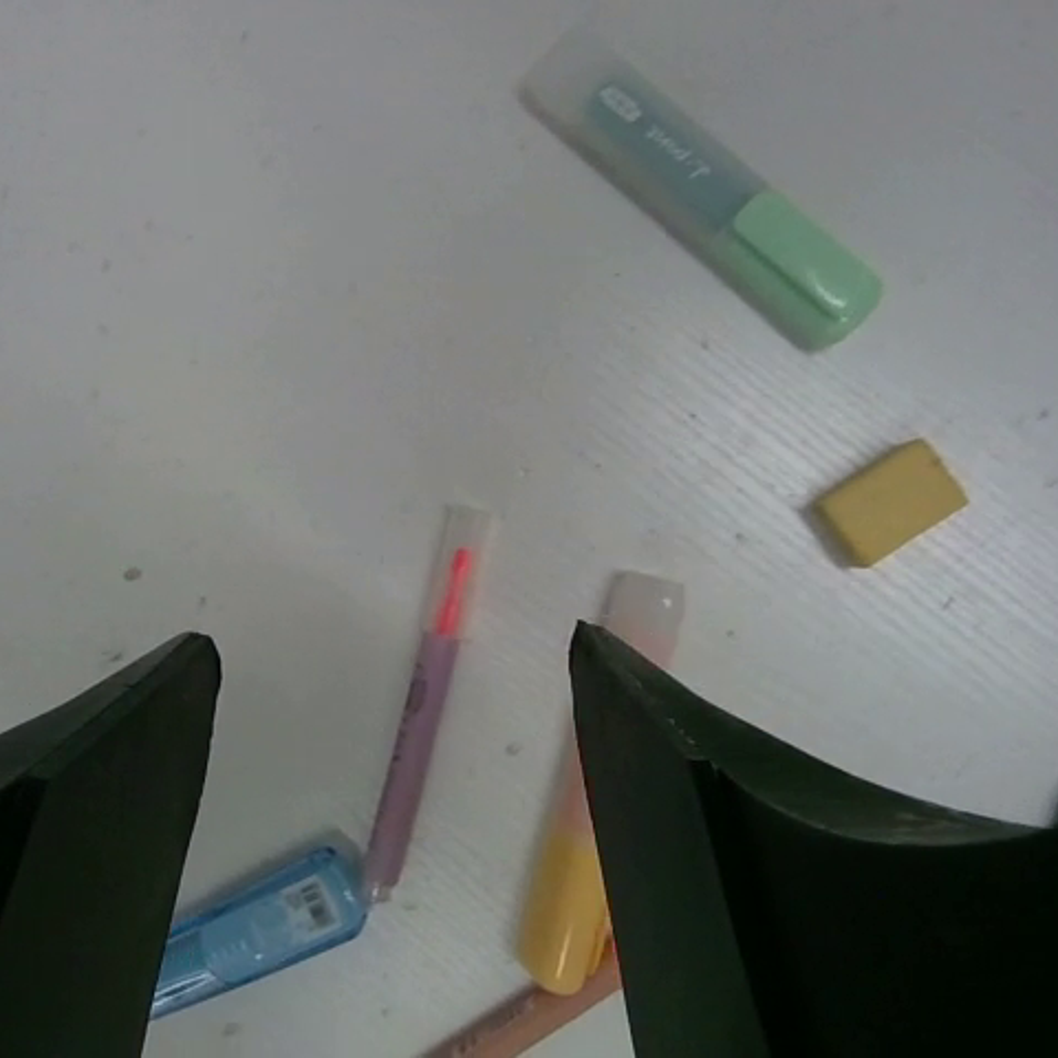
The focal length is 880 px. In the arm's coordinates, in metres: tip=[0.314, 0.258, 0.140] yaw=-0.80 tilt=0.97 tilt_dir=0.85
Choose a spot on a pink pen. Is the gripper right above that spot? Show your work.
Pink pen: at (419, 717)
Spot straight below the gripper: (452, 634)
Offset right in the picture: about -0.010 m
Offset up in the picture: about -0.025 m
Picture right, in the arm's axes = (cos(yaw), sin(yaw)) = (cos(-0.80), sin(-0.80)) = (0.697, -0.717)
Picture up, in the arm's axes = (-sin(yaw), cos(yaw)) = (0.717, 0.697)
Move = offset right * picture right + offset up * picture up = -0.010 * (0.697, -0.717) + (-0.025) * (0.717, 0.697) = (-0.025, -0.010) m
Target = tip + move = (0.314, 0.258) + (-0.025, -0.010) = (0.289, 0.248) m
Distance to move = sqrt((-0.025)^2 + (-0.010)^2) = 0.027 m
Lined up (within 0.02 m)? 0.027 >= 0.02, so no
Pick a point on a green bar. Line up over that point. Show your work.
Green bar: at (706, 197)
Spot straight below the gripper: (452, 634)
Offset right in the picture: about 0.075 m
Offset up in the picture: about 0.121 m
Picture right, in the arm's axes = (cos(yaw), sin(yaw)) = (cos(-0.80), sin(-0.80)) = (0.697, -0.717)
Picture up, in the arm's axes = (-sin(yaw), cos(yaw)) = (0.717, 0.697)
Move = offset right * picture right + offset up * picture up = 0.075 * (0.697, -0.717) + 0.121 * (0.717, 0.697) = (0.139, 0.031) m
Target = tip + move = (0.314, 0.258) + (0.139, 0.031) = (0.453, 0.289) m
Distance to move = sqrt(0.139^2 + 0.031^2) = 0.142 m
Lined up before moving (within 0.02 m)? 0.142 >= 0.02, so no
